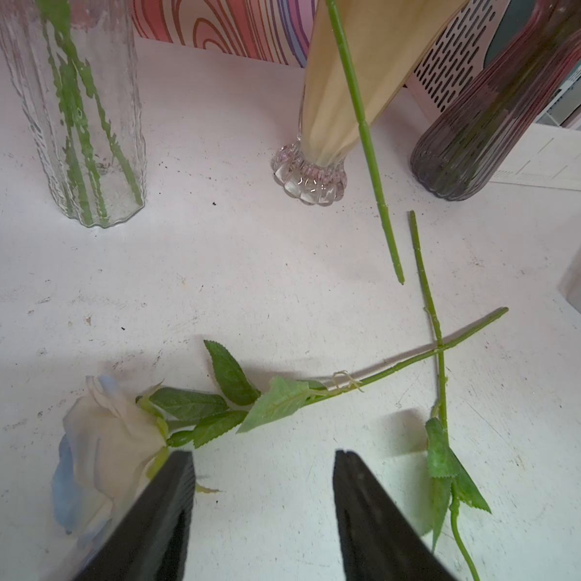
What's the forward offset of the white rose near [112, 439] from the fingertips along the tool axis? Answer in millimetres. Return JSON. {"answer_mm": 50}
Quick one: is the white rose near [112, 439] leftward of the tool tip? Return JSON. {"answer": true}
